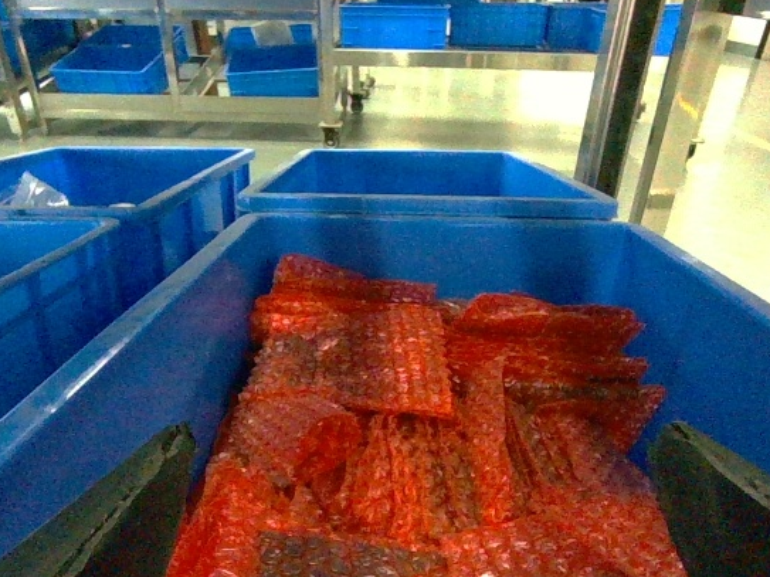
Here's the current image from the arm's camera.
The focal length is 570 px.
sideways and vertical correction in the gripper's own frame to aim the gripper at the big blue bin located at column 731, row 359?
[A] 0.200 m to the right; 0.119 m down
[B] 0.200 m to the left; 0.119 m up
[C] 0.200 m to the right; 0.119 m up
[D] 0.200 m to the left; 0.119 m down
A
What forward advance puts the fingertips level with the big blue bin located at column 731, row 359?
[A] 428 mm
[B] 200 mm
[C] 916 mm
B
